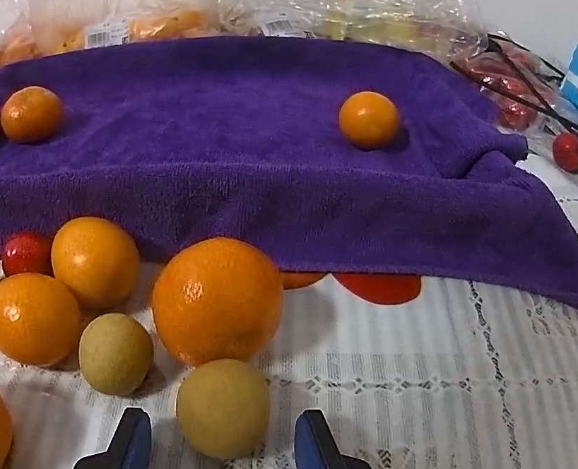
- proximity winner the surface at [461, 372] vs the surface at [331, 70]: the surface at [461, 372]
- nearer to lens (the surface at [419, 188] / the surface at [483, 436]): the surface at [483, 436]
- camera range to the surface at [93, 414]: 119 millimetres
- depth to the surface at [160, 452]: 112 millimetres
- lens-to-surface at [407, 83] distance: 293 millimetres
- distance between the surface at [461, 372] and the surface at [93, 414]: 126 millimetres
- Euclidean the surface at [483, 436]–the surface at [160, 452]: 104 millimetres
